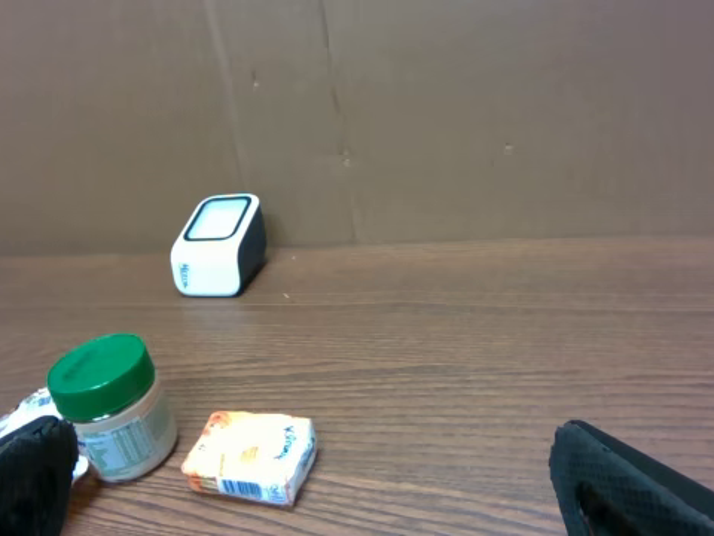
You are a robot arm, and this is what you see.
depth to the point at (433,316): 0.476 m
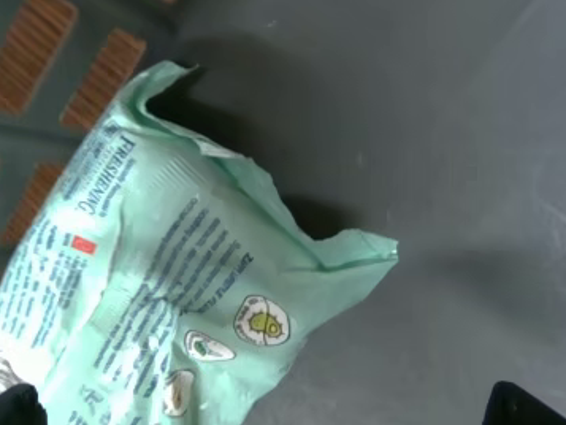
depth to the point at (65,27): 0.102 m
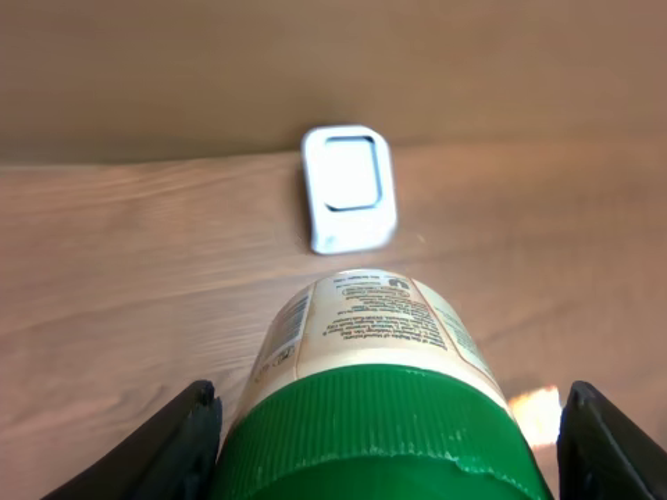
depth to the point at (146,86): 0.458 m
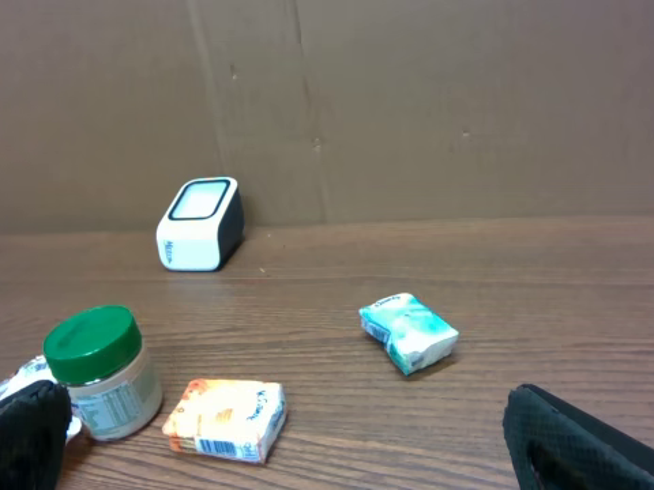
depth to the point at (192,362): 0.404 m
